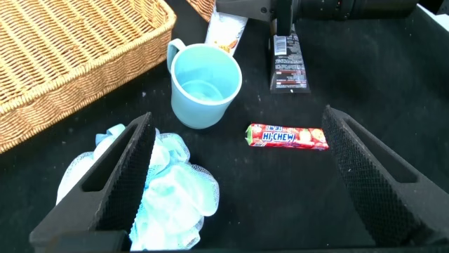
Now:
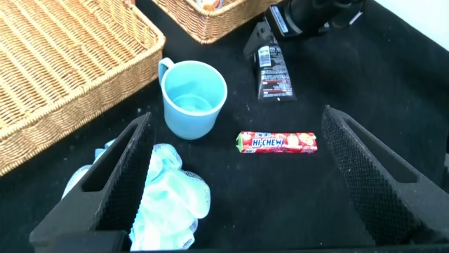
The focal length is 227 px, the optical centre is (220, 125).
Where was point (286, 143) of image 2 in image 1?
[298, 138]
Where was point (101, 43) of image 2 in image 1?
[105, 19]
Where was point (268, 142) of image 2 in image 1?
[279, 136]
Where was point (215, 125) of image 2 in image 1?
[224, 115]
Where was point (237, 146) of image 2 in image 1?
[246, 139]
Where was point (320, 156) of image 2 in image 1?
[332, 154]
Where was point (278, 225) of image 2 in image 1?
[284, 223]
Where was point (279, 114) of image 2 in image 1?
[291, 107]
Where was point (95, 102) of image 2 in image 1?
[97, 82]
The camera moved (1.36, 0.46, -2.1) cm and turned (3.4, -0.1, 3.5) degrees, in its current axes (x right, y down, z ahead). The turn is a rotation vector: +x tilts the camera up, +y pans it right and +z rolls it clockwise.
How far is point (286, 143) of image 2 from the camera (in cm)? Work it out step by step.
Match in image 1: (298, 138)
Lens distortion: small
Without the rotation = (298, 138) rotated by (-3.4, 0.1, -3.5) degrees = (300, 147)
Disparity in x = 300 - 286 = 14 px
Pixels from centre = 300 - 220 = 80 px
Depth = (focal length * move right - pixels from centre * move ahead) / disparity = (227 * 1.36 - 80 * (-2.1)) / 14 = (308.72 - (-168)) / 14 = 476.72 / 14 = 34.1 cm
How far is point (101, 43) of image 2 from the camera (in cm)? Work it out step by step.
Match in image 1: (105, 19)
Lens distortion: small
Without the rotation = (105, 19) rotated by (-3.4, 0.1, -3.5) degrees = (103, 42)
Disparity in x = 103 - 101 = 2 px, too small to triangulate
Estimated depth ≈ 37.3 cm
